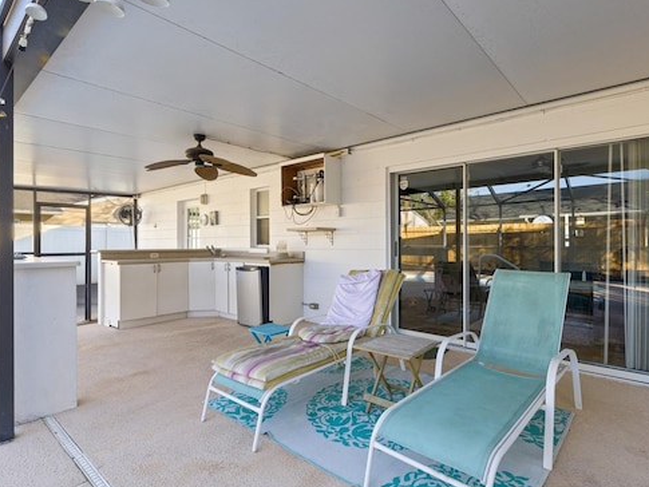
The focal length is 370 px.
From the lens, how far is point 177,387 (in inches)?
128

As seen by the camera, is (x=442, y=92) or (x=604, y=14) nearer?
(x=604, y=14)

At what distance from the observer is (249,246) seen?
6.77 metres

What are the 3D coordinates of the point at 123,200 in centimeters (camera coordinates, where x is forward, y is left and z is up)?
(947, 492, 107)

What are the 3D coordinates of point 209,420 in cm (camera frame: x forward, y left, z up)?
(260, 79, -123)

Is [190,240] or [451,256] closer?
[451,256]

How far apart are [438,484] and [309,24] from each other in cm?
273

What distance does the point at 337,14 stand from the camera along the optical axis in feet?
7.29

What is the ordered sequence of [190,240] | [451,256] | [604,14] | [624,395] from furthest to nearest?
[190,240] > [451,256] > [624,395] > [604,14]

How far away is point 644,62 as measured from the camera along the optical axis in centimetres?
266

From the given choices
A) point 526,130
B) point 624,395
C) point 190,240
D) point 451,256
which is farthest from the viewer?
point 190,240

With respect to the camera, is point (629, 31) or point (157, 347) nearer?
point (629, 31)

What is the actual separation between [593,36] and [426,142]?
2095 millimetres

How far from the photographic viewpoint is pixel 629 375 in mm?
3092

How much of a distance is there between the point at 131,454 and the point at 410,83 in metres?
3.32

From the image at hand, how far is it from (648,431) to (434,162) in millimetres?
3095

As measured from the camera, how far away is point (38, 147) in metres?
5.36

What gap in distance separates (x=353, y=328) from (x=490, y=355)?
1.15m

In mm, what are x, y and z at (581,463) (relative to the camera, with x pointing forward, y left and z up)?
(1959, -1432, -1225)

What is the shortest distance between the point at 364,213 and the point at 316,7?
301 centimetres

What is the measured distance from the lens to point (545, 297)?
8.40 feet

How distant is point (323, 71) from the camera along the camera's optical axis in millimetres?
2953

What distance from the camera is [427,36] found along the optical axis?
8.01 feet
